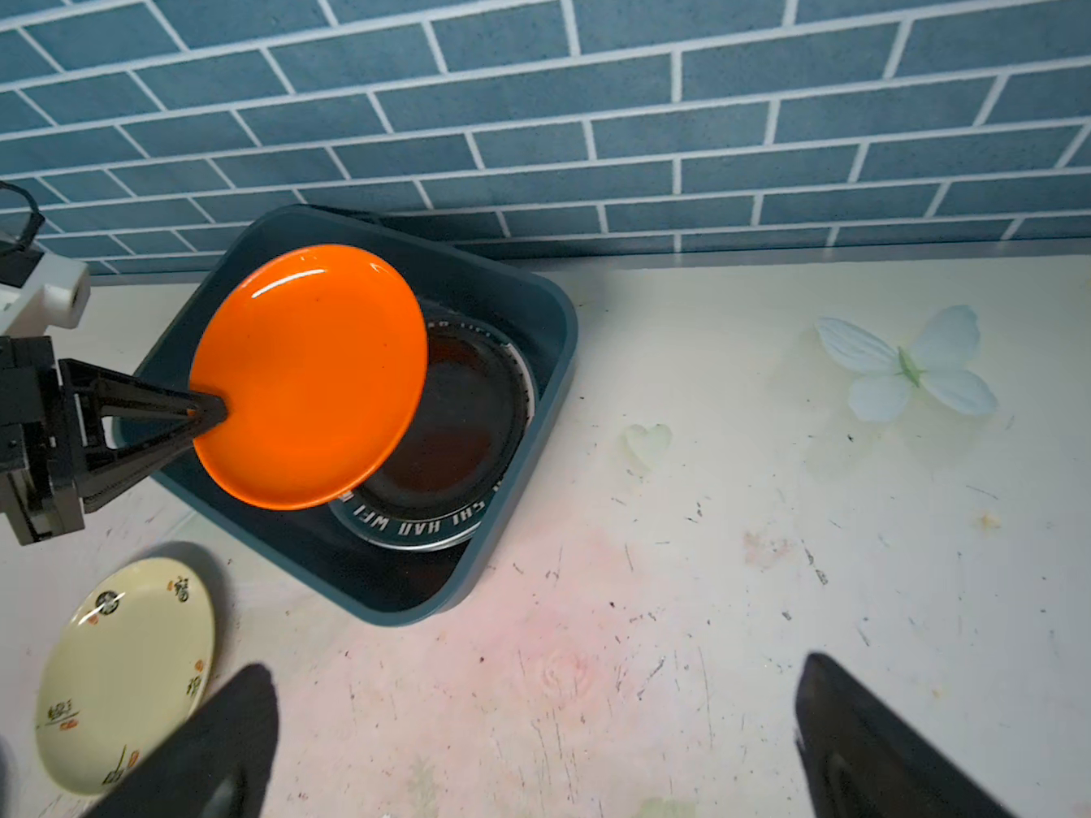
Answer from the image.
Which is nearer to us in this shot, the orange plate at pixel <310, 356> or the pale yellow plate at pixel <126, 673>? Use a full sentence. Weighing the orange plate at pixel <310, 356> against the pale yellow plate at pixel <126, 673> for camera distance, the nearer is the orange plate.
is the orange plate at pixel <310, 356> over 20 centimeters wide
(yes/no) No.
